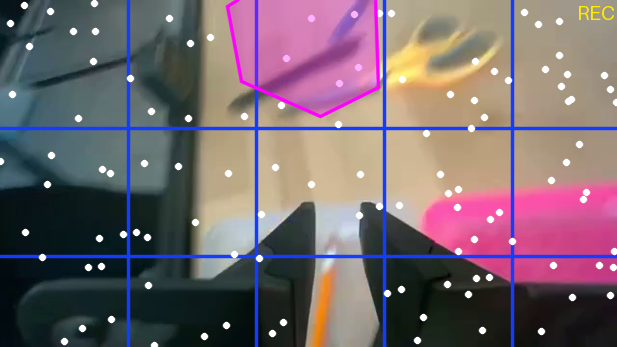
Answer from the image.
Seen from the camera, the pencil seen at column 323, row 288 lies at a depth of 8 in.
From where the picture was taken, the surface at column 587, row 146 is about 8 in away.
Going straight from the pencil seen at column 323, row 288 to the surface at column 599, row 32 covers 12 in.
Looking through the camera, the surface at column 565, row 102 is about 9 in away.
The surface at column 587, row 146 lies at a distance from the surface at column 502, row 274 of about 4 in.
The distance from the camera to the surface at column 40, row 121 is 69 in.
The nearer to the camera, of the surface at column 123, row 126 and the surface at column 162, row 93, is the surface at column 162, row 93.
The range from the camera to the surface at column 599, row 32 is 10 in.
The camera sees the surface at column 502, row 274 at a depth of 7 in.
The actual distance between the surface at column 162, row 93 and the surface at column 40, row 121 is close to 79 in.
